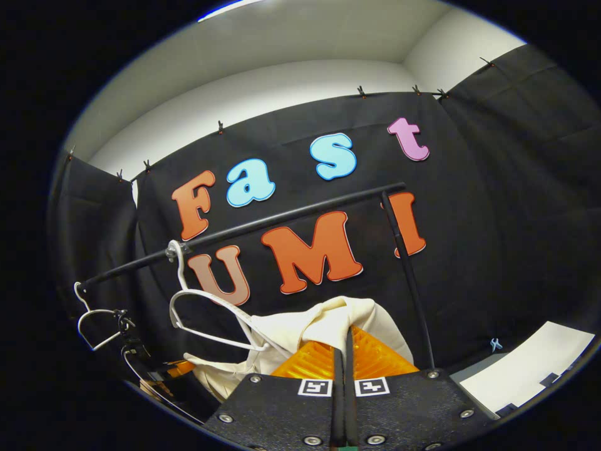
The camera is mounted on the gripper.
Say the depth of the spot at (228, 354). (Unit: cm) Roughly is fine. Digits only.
80
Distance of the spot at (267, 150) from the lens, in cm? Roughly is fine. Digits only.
93
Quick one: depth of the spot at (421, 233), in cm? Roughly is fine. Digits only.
82
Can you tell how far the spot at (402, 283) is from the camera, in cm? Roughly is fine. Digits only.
81
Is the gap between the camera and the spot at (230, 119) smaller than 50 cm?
no
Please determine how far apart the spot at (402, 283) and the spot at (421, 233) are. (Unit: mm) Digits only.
286
